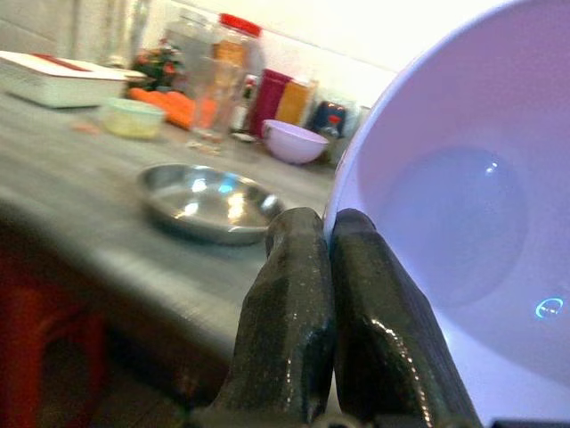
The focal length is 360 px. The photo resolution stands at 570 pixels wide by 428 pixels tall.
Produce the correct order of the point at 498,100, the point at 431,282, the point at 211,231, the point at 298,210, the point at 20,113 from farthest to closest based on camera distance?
the point at 20,113, the point at 211,231, the point at 431,282, the point at 498,100, the point at 298,210

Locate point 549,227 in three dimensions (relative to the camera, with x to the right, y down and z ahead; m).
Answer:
(0.098, 0.007, 0.136)

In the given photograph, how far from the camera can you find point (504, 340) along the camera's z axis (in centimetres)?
14.1

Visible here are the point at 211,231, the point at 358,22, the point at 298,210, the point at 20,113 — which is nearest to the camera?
the point at 298,210

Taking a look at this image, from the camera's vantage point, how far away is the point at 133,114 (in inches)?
21.30

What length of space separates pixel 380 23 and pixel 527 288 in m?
0.84

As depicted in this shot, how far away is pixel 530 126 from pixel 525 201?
2.8cm

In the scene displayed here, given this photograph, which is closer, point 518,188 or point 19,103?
point 518,188

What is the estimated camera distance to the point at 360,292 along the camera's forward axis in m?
0.06

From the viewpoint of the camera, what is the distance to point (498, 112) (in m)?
0.12

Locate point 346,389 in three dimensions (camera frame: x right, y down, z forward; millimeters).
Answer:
(11, 32, 64)

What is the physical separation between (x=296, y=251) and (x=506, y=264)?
0.360 feet

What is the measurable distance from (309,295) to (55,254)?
28.8cm

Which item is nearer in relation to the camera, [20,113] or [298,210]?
[298,210]

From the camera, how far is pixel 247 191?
0.42 m

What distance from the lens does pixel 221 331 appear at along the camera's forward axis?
233 mm

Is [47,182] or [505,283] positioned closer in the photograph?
[505,283]

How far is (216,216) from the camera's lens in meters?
0.38

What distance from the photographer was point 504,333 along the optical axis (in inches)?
5.57

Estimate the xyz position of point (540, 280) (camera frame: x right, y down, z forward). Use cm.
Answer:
(9.8, 2.8, 14.0)

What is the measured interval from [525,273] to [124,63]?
1167 mm

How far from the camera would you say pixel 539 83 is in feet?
0.36

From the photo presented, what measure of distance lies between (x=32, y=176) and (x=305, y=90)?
59.9cm
